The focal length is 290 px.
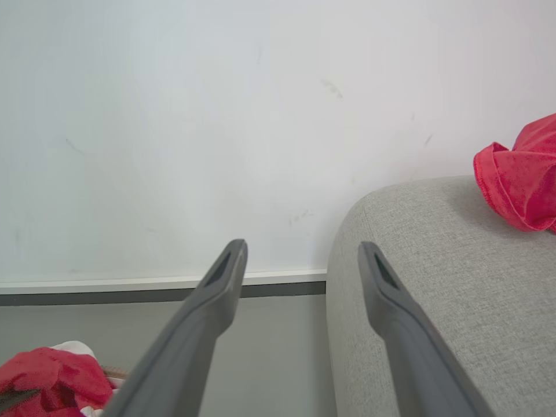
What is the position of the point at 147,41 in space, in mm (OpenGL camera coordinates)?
(-178, 229, -416)

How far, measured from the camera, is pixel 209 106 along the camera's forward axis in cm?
45.3

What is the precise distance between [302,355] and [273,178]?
1.097 feet

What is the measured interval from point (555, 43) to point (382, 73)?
0.259 meters

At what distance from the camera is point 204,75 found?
17.05 inches

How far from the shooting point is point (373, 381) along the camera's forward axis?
0.622ft

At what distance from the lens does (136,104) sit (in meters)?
0.459

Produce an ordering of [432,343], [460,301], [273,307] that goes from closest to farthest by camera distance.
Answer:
[432,343]
[460,301]
[273,307]

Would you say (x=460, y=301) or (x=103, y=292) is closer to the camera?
(x=460, y=301)

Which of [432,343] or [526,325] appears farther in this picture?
[526,325]

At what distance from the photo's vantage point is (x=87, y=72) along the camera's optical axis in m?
0.440

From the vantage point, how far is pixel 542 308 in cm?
15.3

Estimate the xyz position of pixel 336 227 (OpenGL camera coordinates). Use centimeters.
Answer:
(11.4, -3.8, -54.9)

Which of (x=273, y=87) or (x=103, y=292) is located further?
(x=103, y=292)

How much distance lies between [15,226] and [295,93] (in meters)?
0.598

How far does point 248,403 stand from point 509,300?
43.1 cm

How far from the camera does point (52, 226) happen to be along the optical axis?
0.578 m

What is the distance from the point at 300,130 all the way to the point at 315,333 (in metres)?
0.390

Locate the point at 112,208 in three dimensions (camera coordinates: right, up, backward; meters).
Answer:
(-0.307, 0.000, -0.552)

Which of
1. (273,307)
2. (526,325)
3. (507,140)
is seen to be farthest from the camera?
(273,307)

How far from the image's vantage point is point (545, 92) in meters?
0.404

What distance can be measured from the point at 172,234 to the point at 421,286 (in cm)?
48.7

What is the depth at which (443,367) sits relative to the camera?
55 mm
